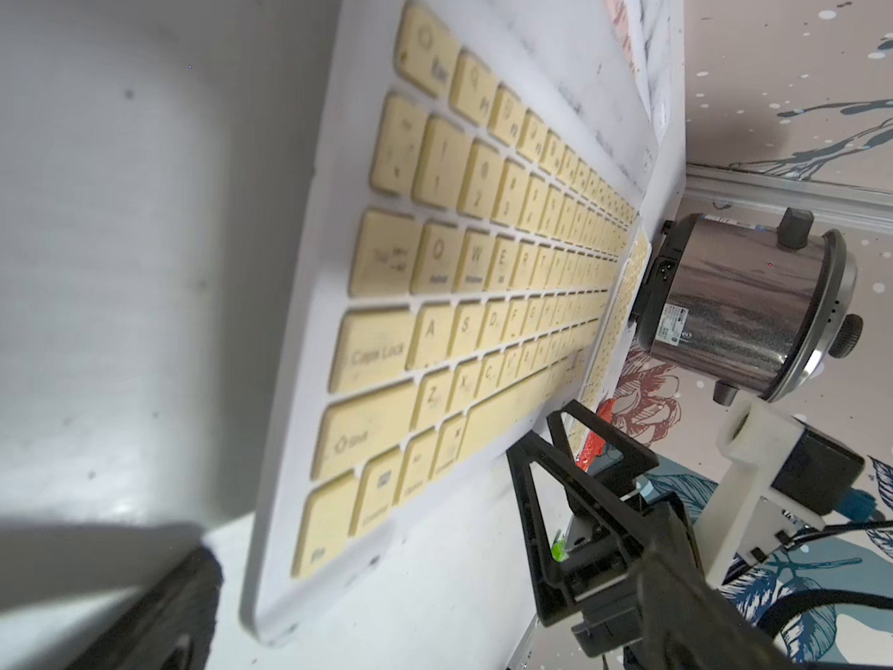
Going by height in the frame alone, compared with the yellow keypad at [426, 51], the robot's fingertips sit lower.
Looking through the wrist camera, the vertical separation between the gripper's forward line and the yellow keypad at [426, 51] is 92 mm up.
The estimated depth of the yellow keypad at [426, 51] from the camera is 79 mm.
